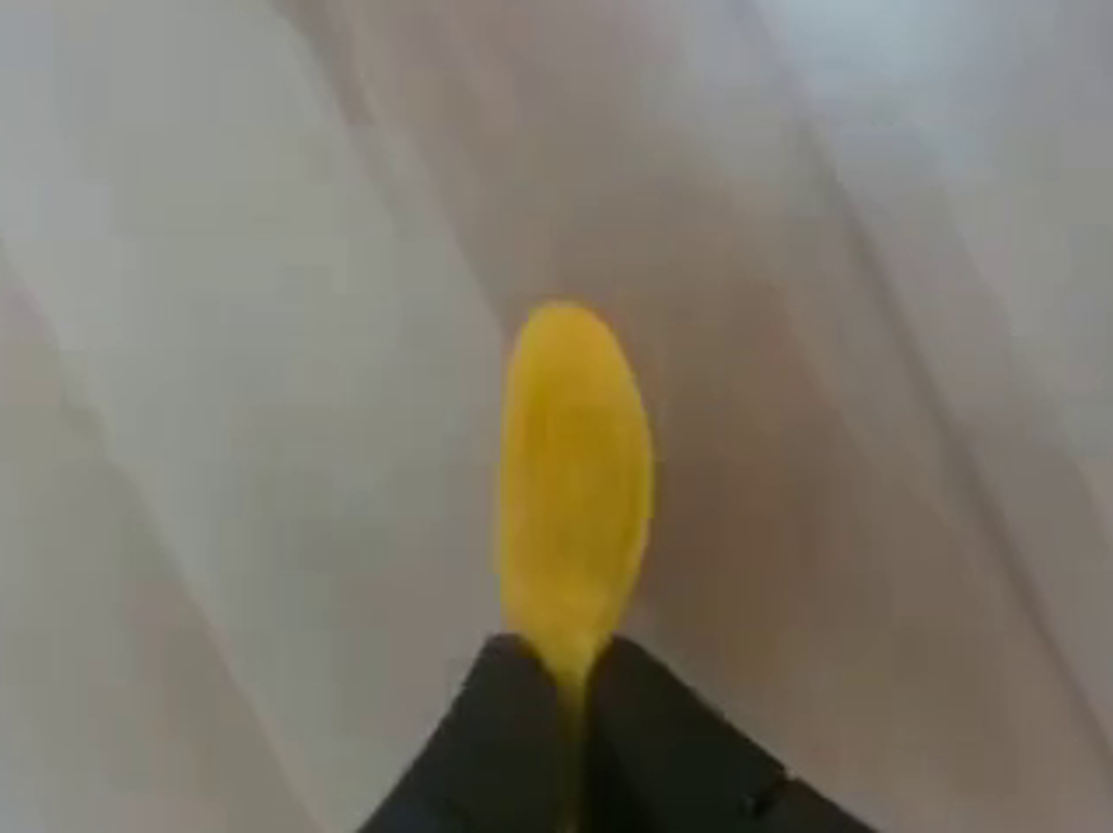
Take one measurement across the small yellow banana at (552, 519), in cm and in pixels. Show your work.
True size ≈ 1.5 cm
Endpoints: (498, 515), (648, 528)
Size in pixels = √((648 - 498)² + (528 - 515)²) = 151 px
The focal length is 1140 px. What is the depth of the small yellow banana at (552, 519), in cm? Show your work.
Depth = focal length × true size / size in pixels = 1140 × 1.5 / 151 = 11.3 cm
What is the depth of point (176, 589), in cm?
12.4
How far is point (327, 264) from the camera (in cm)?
11.6
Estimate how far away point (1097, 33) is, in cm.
10.4
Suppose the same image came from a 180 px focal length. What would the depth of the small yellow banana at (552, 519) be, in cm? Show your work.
Depth = focal length × true size / size in pixels = 180 × 1.5 / 151 = 1.8 cm
